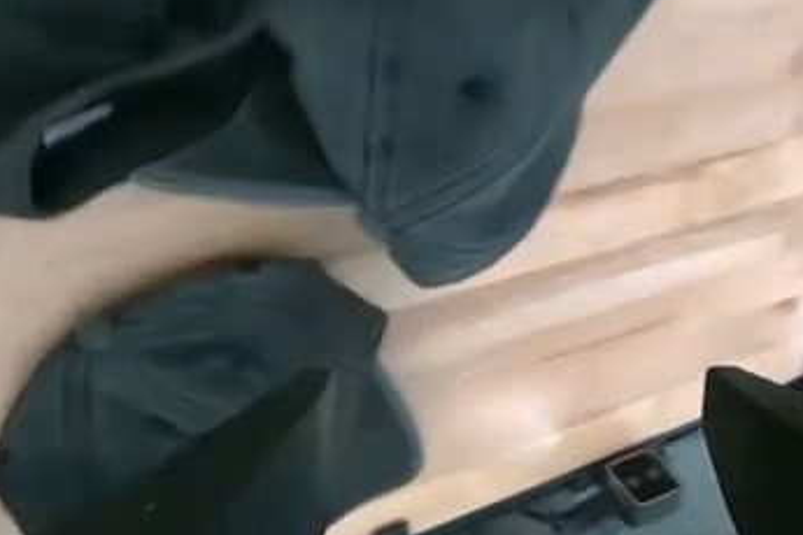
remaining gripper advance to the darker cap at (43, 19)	17.6 cm
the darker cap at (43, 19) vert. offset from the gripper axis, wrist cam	up by 4.5 cm
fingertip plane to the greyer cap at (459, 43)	19.4 cm
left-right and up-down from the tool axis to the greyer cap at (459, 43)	left by 0.5 cm, then up by 3.5 cm
